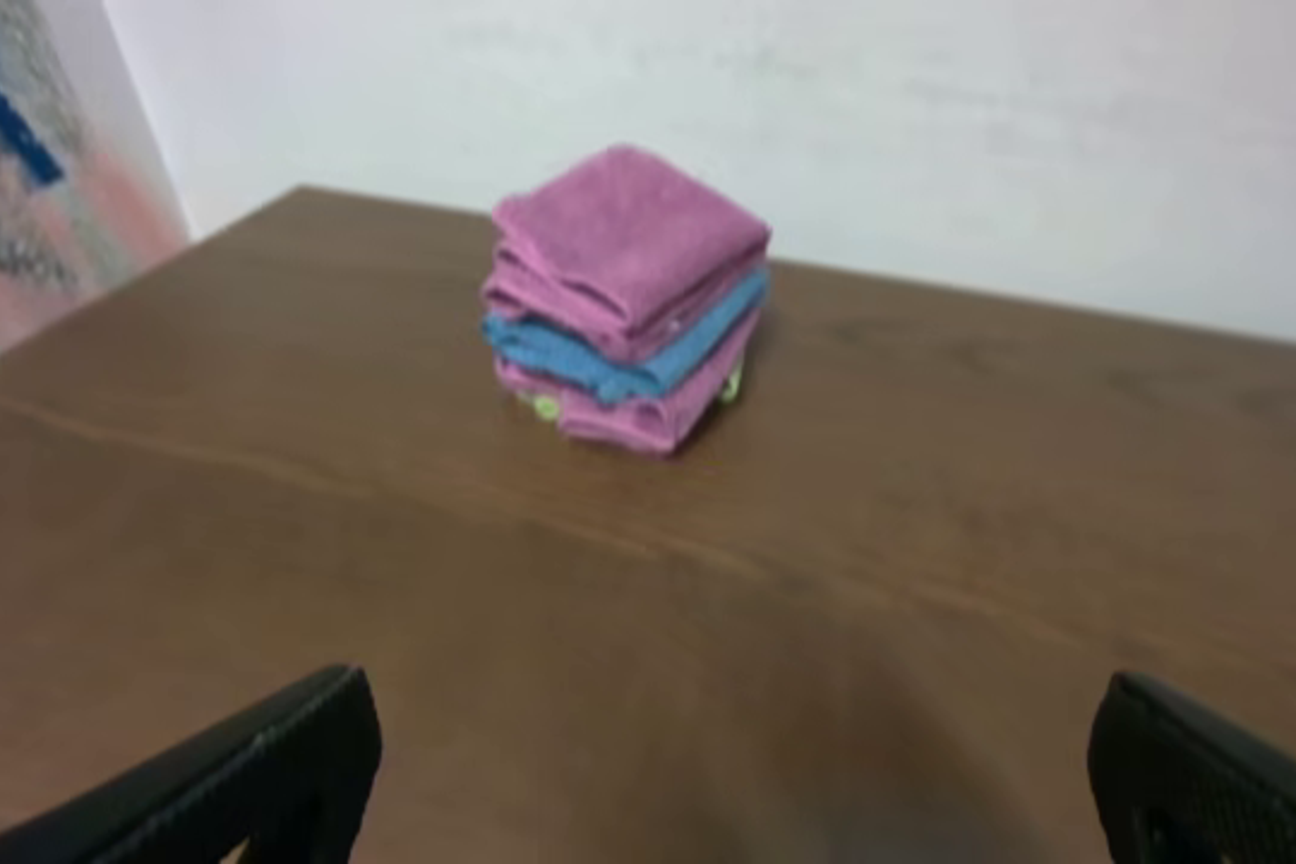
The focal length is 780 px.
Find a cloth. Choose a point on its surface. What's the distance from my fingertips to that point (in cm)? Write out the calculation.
Where the fingertips would meet: pixel (720, 709), depth ≈ 9.5 cm
Cloth: pixel (630, 243), depth ≈ 42.6 cm
Ahead = object depth - fingertip depth = 42.6 - 9.5 = 33.1 cm
Right of the fingertips ≈ -5.3 cm
Down from the fingertips ≈ -13.8 cm
Distance = √(ahead² + right² + down²) = √(33.1² + (-5.3)² + (-13.8)²) = 36.3 cm
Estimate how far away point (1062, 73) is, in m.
0.562
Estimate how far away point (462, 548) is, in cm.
39.4
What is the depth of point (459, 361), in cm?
52.4
